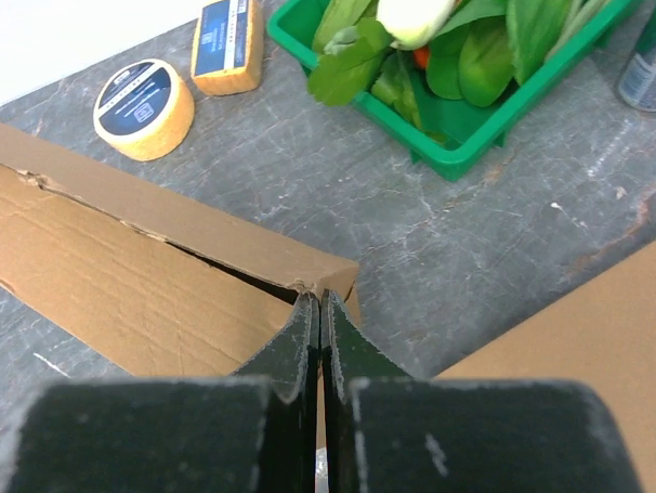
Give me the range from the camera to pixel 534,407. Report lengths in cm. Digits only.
3.3
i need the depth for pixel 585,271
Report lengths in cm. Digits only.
32.1
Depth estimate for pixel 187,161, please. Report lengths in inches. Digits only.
18.0
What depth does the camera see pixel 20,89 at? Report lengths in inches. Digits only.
22.8
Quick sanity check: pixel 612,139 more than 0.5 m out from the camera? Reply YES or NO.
NO
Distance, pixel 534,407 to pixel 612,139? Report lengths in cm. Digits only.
39.5
